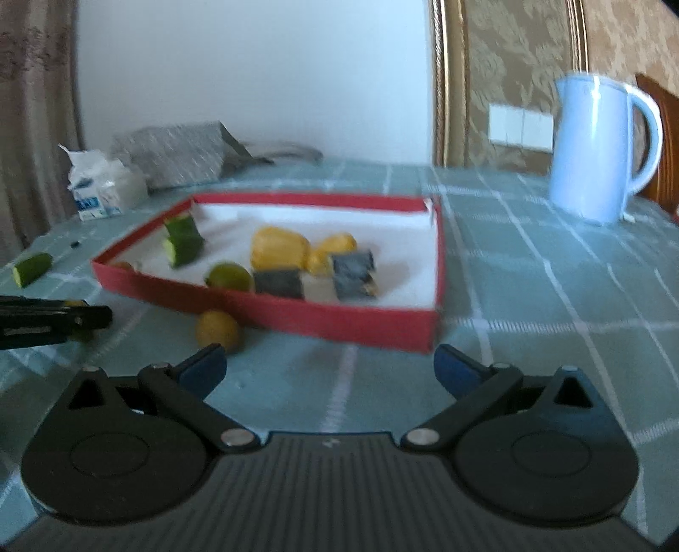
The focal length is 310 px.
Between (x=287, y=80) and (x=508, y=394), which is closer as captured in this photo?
(x=508, y=394)

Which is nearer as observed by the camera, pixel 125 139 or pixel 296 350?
pixel 296 350

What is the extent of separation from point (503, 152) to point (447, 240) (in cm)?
47.5

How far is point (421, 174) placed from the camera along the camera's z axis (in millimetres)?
542

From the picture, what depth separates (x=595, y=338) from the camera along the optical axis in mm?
172

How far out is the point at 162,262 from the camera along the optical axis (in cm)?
30.3

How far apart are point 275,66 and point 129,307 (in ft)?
2.380

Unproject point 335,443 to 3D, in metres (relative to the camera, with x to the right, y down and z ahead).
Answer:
(0.001, 0.034, 0.055)

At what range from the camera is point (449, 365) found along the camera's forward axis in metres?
0.115

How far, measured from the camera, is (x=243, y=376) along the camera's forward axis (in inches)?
7.03

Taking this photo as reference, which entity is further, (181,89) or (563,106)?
(181,89)

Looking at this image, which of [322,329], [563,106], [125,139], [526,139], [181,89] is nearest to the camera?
[322,329]

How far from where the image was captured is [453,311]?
0.717ft

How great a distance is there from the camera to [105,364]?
179 millimetres

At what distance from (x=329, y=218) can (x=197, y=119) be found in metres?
0.707

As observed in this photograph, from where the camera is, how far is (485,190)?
46.3 cm

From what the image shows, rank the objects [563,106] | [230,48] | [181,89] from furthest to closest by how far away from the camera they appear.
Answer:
[181,89] > [230,48] > [563,106]

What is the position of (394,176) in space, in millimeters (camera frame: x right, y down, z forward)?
(115, -164, 536)

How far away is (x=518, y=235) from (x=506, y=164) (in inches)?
16.37

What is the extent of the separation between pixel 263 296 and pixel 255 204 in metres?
0.216

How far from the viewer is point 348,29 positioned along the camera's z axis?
619 millimetres

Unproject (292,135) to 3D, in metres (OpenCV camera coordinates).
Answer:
(-0.097, -0.356, 0.786)

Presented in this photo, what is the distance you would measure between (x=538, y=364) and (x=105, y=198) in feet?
2.094
